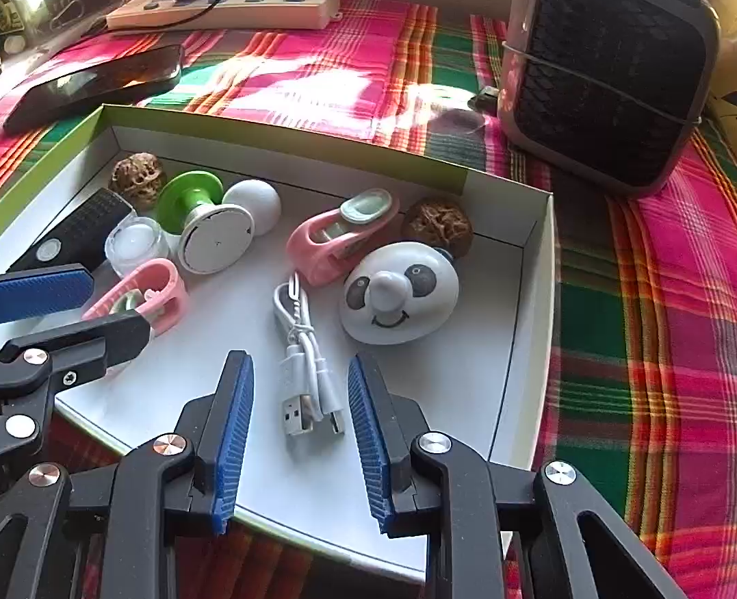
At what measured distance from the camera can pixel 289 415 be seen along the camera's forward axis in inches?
5.31

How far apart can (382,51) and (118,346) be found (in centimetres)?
29.8

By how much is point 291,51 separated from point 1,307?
28.3 centimetres

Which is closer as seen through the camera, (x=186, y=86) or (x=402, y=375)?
(x=402, y=375)

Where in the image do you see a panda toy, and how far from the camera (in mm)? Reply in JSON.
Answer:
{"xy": [399, 289], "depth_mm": 144}

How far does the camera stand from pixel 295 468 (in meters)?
0.132

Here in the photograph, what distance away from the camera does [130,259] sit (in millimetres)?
150

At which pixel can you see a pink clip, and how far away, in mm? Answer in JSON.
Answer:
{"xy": [143, 296], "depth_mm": 149}

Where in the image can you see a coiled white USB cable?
(307, 367)

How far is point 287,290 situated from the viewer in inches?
6.49

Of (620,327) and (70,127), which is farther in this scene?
(70,127)

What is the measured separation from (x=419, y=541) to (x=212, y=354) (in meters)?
0.101

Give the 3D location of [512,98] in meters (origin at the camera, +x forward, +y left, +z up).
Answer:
(0.204, -0.083, 0.107)

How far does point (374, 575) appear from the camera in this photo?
0.116 m

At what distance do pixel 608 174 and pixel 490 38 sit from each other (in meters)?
0.225

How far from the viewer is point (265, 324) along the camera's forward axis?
16.1 cm

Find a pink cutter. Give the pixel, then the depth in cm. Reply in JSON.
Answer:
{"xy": [341, 234], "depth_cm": 16.4}

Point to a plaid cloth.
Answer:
(676, 347)

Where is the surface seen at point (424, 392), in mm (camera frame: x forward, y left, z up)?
(150, -21, -34)

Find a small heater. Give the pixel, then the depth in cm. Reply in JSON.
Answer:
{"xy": [608, 66], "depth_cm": 16.1}

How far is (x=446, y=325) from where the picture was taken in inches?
6.48

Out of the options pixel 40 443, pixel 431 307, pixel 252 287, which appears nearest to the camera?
pixel 40 443

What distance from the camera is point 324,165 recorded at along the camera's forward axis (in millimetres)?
184
